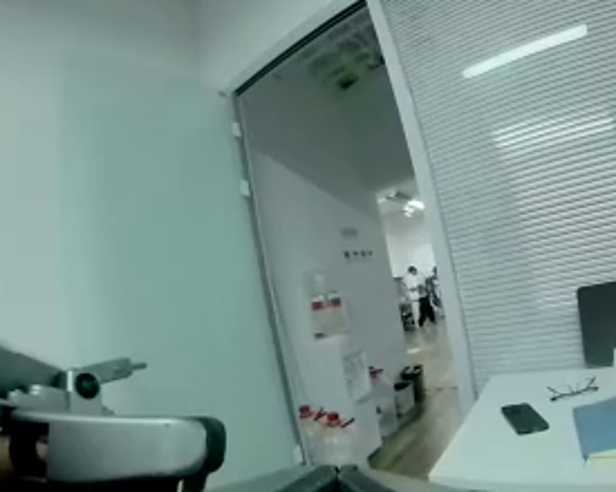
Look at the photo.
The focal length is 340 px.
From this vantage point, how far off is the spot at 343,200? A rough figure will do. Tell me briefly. About 9 ft.
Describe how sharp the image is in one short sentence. The image is soft and slightly blurry, with little fine detail.
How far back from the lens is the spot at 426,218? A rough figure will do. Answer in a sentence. It's 4 ft away.
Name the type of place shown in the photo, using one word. Office
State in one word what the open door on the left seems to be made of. Glass
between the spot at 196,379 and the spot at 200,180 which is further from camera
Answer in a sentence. The spot at 200,180, it's more distant.
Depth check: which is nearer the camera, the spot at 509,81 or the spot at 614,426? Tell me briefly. Closer: the spot at 614,426
